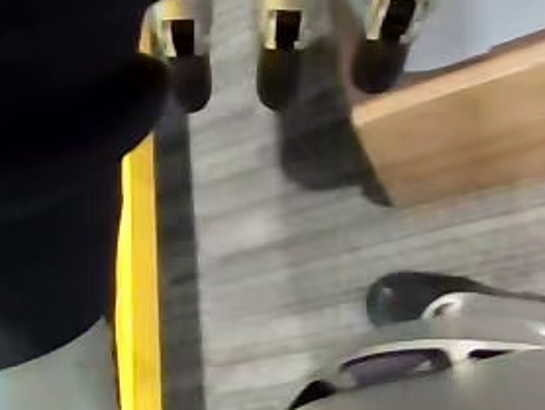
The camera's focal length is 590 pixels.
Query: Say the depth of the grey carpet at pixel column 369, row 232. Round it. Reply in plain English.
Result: The distance between the lens and the grey carpet at pixel column 369, row 232 is 61 centimetres.
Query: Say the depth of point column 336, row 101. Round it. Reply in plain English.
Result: The distance between the lens and point column 336, row 101 is 69 centimetres.
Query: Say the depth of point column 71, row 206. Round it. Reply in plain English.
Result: The distance between the lens and point column 71, row 206 is 6 centimetres.
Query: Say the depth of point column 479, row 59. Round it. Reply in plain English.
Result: The distance between the lens and point column 479, row 59 is 45 centimetres.
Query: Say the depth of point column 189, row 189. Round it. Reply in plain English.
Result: The distance between the lens and point column 189, row 189 is 71 centimetres.
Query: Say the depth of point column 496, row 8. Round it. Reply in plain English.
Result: The distance between the lens and point column 496, row 8 is 41 centimetres.
